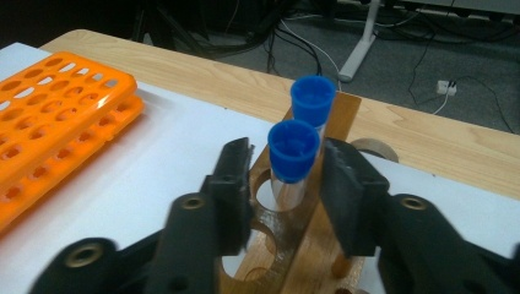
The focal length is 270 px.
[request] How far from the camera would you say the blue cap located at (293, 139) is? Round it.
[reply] 7 cm.
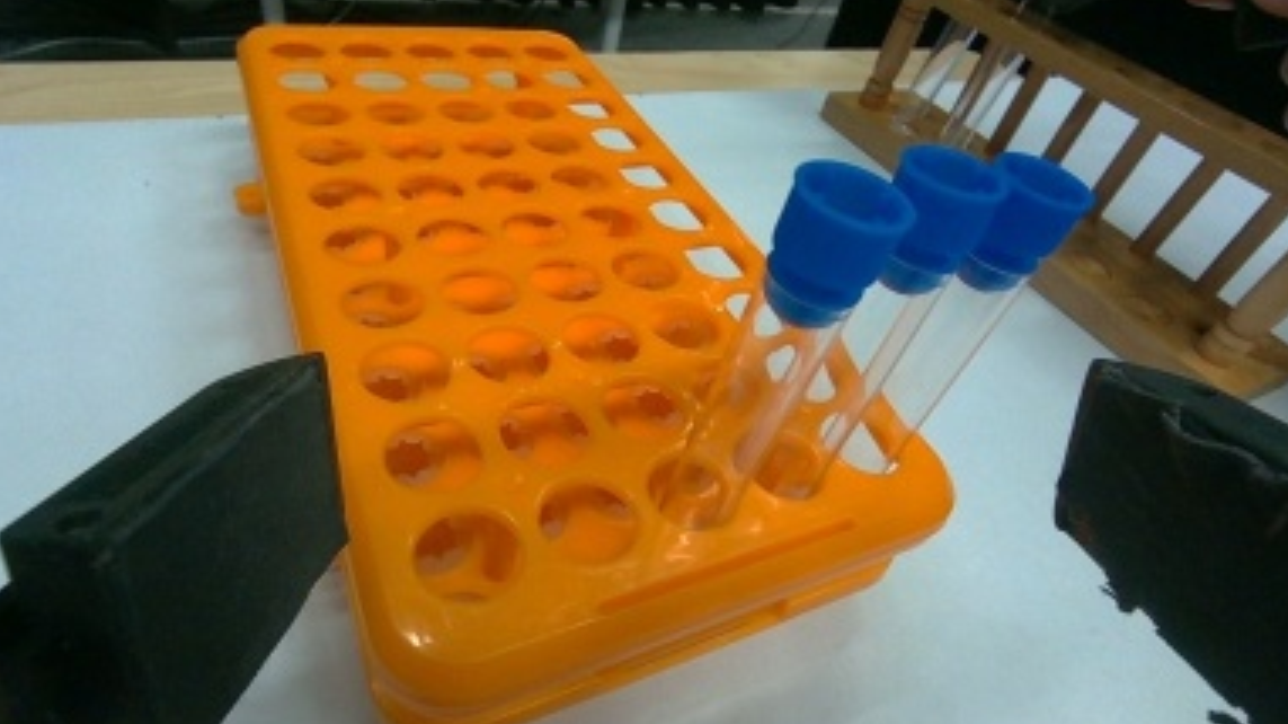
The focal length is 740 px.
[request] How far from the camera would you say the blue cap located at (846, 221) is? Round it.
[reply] 9 cm.
